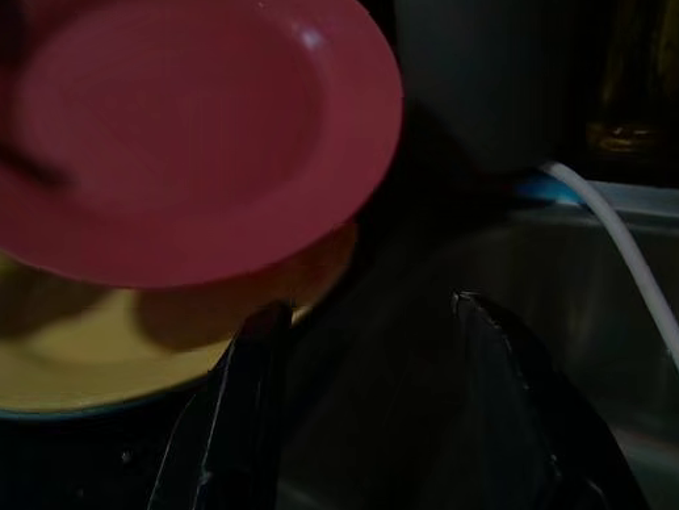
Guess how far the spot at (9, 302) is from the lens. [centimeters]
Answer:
26.7 cm
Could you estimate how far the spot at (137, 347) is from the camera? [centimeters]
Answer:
23.3 cm
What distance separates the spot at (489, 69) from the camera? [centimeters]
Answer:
30.8 cm
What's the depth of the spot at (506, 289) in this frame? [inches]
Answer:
13.9 in
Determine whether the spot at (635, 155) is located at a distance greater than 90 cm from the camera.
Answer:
no
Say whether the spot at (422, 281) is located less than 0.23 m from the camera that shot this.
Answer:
no
